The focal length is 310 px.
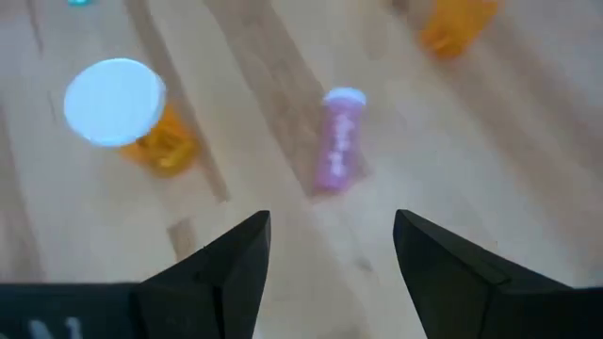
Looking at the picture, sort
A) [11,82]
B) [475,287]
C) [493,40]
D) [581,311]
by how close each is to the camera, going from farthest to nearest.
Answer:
[493,40] > [11,82] > [475,287] > [581,311]

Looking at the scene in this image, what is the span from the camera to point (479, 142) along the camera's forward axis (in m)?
0.214

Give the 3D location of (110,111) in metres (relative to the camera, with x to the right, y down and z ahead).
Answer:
(-0.088, -0.027, 0.137)

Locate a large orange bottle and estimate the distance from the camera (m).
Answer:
(142,123), 0.136 m

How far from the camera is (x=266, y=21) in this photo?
0.789 ft

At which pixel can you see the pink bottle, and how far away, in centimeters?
[338, 141], 21.0 centimeters

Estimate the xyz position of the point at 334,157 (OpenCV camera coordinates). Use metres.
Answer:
(0.020, -0.008, 0.205)

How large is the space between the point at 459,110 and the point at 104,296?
0.784ft

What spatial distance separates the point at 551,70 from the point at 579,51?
0.112 ft

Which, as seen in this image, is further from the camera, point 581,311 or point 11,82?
point 11,82

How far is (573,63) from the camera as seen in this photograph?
24.2cm

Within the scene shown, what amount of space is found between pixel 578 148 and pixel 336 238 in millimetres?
189

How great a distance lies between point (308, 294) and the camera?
0.582ft

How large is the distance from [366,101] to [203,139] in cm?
11.7

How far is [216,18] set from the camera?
0.785 ft

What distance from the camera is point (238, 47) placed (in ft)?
0.759

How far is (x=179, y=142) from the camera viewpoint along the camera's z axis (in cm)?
18.5

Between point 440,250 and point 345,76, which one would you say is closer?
point 440,250

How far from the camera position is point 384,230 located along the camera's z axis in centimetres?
19.1
